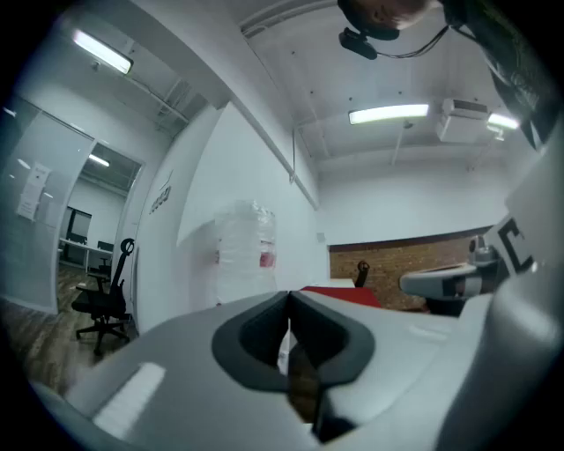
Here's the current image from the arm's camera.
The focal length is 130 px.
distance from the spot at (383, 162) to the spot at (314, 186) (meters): 1.57
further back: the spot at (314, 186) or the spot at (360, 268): spot at (314, 186)
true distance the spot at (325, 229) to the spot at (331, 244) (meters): 0.30
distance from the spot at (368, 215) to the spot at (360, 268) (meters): 0.99
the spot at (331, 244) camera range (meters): 2.33
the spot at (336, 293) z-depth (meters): 1.17
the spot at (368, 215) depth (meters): 2.13
